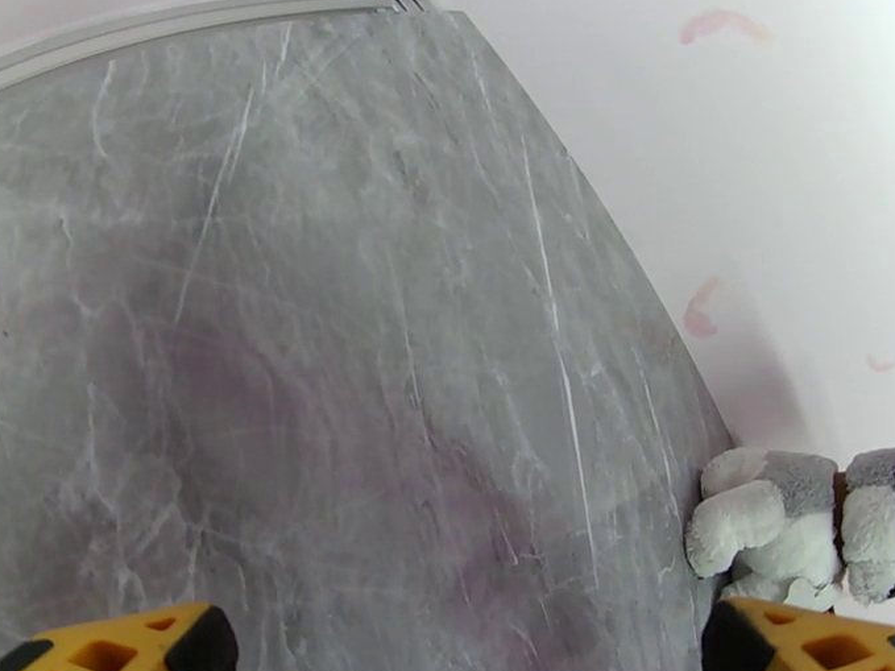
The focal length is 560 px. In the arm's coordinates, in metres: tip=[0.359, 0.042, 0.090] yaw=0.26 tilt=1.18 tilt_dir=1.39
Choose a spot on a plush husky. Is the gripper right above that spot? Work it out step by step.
Plush husky: at (782, 518)
Spot straight below the gripper: (268, 627)
Gap right in the image ~ 0.335 m
Gap up in the image ~ 0.069 m
Image right, in the arm's axes = (cos(yaw), sin(yaw)) = (cos(0.26), sin(0.26)) = (0.966, 0.257)
Image up, in the arm's axes = (-sin(yaw), cos(yaw)) = (-0.257, 0.966)
Move = gap right * image right + gap up * image up = 0.335 * (0.966, 0.257) + 0.069 * (-0.257, 0.966) = (0.306, 0.153) m
Target = tip + move = (0.359, 0.042) + (0.306, 0.153) = (0.665, 0.195) m
Length of the move = sqrt(0.306**2 + 0.153**2) = 0.342 m
Lined up (within 0.02 m)? 0.342 >= 0.02, so no
